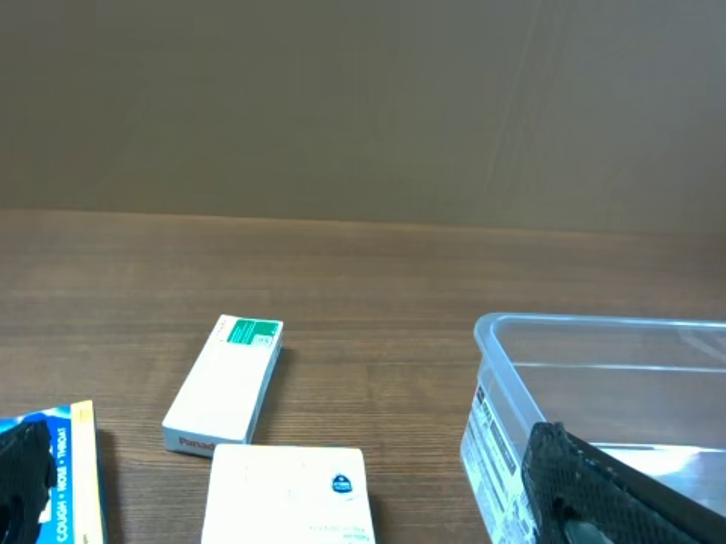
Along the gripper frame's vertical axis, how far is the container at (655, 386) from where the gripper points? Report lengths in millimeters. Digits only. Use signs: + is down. 120
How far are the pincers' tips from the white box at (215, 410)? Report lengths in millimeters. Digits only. 216
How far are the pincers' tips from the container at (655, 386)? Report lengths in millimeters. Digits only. 303
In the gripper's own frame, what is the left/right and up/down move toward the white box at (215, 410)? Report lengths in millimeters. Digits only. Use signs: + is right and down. [-46, 135]
